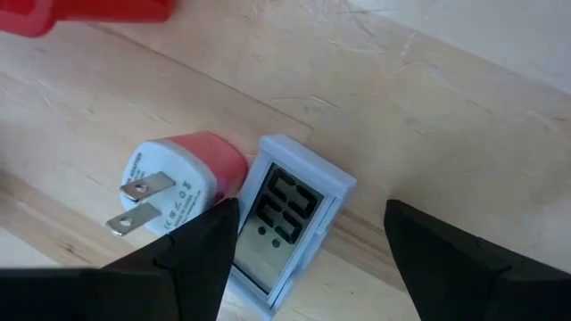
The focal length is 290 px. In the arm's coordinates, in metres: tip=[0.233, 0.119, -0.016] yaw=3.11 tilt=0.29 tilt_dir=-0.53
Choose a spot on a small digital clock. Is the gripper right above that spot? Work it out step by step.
Small digital clock: at (298, 187)
Where the gripper would land: (313, 211)
Offset right in the picture ≈ -0.004 m
Offset up in the picture ≈ 0.012 m
Picture right, in the arm's axes = (cos(yaw), sin(yaw)) = (cos(3.11), sin(3.11)) = (-1.000, 0.032)
Picture up, in the arm's axes = (-sin(yaw), cos(yaw)) = (-0.032, -1.000)
Move = offset right · picture right + offset up · picture up = -0.004 · (-1.000, 0.032) + 0.012 · (-0.032, -1.000) = (0.004, -0.012) m
Goal = tip + move = (0.233, 0.119) + (0.004, -0.012) = (0.237, 0.107) m
Length of the move = √(0.004² + (-0.012)²) = 0.013 m
Lined up (within 0.02 m)? 0.013 < 0.02, so yes
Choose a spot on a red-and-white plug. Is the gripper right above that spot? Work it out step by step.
Red-and-white plug: at (187, 168)
Where the gripper would land: (313, 211)
Offset right in the picture ≈ -0.035 m
Offset up in the picture ≈ 0.020 m
Picture right, in the arm's axes = (cos(yaw), sin(yaw)) = (cos(3.11), sin(3.11)) = (-1.000, 0.032)
Picture up, in the arm's axes = (-sin(yaw), cos(yaw)) = (-0.032, -1.000)
Move = offset right · picture right + offset up · picture up = -0.035 · (-1.000, 0.032) + 0.020 · (-0.032, -1.000) = (0.034, -0.021) m
Goal = tip + move = (0.233, 0.119) + (0.034, -0.021) = (0.267, 0.098) m
Length of the move = √(0.034² + (-0.021)²) = 0.040 m
Lined up (within 0.02 m)? 0.040 ≥ 0.02, so no
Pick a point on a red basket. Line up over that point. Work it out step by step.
Red basket: at (30, 17)
Where the gripper would land: (313, 211)
Offset right in the picture ≈ -0.064 m
Offset up in the picture ≈ 0.061 m
Picture right, in the arm's axes = (cos(yaw), sin(yaw)) = (cos(3.11), sin(3.11)) = (-1.000, 0.032)
Picture up, in the arm's axes = (-sin(yaw), cos(yaw)) = (-0.032, -1.000)
Move = offset right · picture right + offset up · picture up = -0.064 · (-1.000, 0.032) + 0.061 · (-0.032, -1.000) = (0.062, -0.063) m
Goal = tip + move = (0.233, 0.119) + (0.062, -0.063) = (0.295, 0.056) m
Length of the move = √(0.062² + (-0.063)²) = 0.088 m
Lined up before the move (within 0.02 m)? 0.088 ≥ 0.02, so no
